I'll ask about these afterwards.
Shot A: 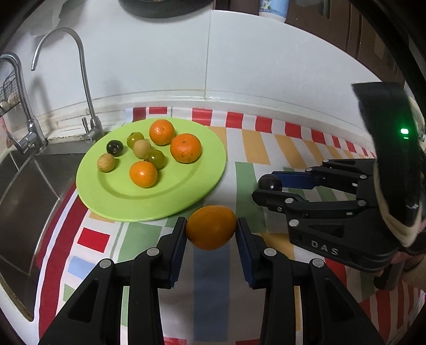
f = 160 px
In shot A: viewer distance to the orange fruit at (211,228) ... 4.0 in
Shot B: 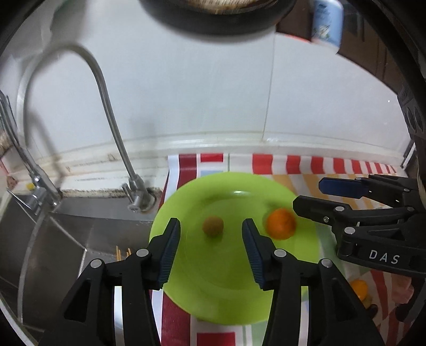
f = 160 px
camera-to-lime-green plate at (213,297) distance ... 5.6 in
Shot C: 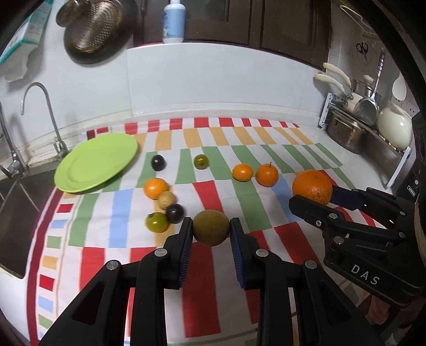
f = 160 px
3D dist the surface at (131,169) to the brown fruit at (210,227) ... 9.9 in
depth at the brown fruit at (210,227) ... 4.2 in
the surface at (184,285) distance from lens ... 6.0 in
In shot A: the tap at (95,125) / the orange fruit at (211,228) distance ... 12.2 in
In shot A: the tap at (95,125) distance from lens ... 10.0 in
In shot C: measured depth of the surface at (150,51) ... 12.1 in
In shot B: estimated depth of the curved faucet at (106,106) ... 5.5 in
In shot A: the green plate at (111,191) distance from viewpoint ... 6.9 in
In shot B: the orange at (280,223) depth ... 7.1 in
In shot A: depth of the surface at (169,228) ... 6.2 in
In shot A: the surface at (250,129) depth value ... 12.7 in
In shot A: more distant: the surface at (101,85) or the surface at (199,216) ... the surface at (101,85)
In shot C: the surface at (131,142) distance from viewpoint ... 13.4 in
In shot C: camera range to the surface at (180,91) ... 16.1 in
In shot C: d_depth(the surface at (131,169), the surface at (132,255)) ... 4.8 in
